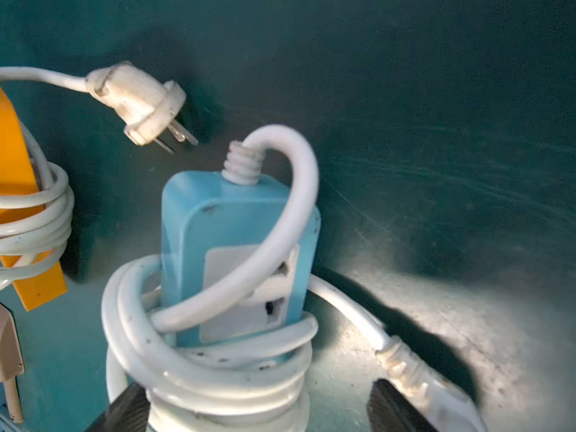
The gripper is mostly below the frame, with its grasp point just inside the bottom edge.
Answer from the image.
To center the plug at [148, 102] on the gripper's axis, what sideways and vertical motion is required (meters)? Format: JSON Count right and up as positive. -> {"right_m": -0.047, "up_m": 0.082}
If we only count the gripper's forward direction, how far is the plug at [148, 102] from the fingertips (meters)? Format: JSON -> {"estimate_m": 0.077}
